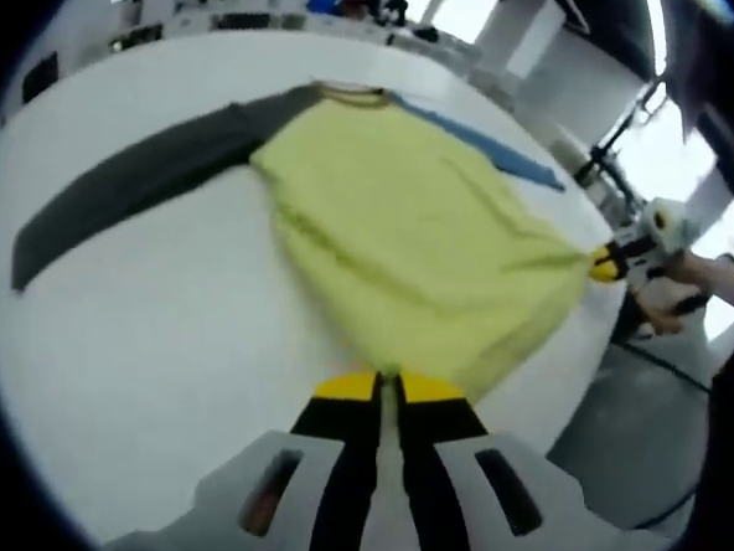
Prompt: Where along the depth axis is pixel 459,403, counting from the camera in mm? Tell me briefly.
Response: The distance from the camera to pixel 459,403 is 82 mm.

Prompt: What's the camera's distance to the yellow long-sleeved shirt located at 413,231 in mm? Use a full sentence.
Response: The distance between the lens and the yellow long-sleeved shirt located at 413,231 is 214 mm.

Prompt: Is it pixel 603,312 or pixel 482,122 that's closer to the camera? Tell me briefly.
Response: Depth-wise, of pixel 603,312 and pixel 482,122, the nearer is pixel 603,312.

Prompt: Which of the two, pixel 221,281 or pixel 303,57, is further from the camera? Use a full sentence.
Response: Of pixel 221,281 and pixel 303,57, the one with the larger depth is pixel 303,57.

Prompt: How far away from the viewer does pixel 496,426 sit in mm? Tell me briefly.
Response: The depth at pixel 496,426 is 151 mm.

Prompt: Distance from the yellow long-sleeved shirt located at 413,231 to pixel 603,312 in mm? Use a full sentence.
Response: The distance of pixel 603,312 from the yellow long-sleeved shirt located at 413,231 is about 334 mm.

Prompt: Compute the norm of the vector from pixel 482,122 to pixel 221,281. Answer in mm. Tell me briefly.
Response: Straight-line distance, pixel 482,122 to pixel 221,281: 636 mm.

